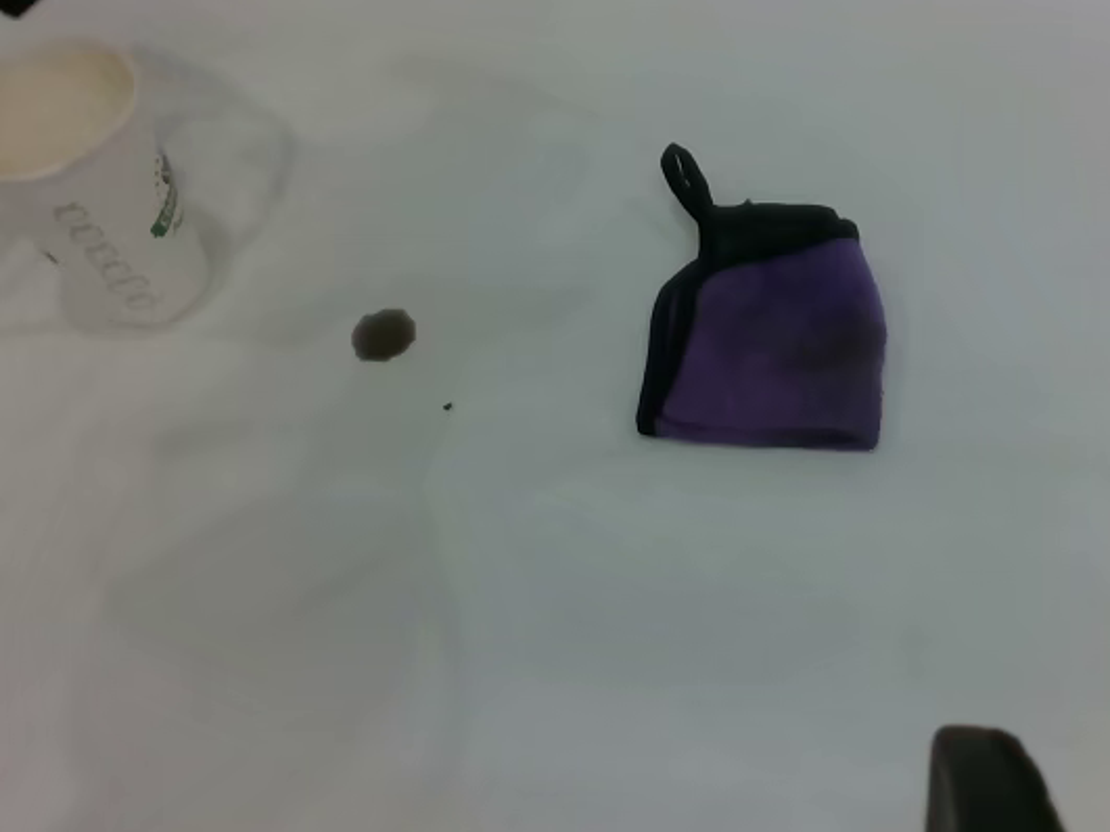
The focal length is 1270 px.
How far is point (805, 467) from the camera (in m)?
0.55
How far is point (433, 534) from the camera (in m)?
0.55
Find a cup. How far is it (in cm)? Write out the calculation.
Location: (86, 172)
Edges: (37, 50), (140, 328)
Size in the image = √((140 − 37)² + (328 − 50)²) = 296 px
Actual size ≈ 13.3 cm
Distance from the camera = focal length × actual size / size in the image = 1270 × 13.3 / 296 = 57.1 cm
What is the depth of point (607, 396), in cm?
58.4
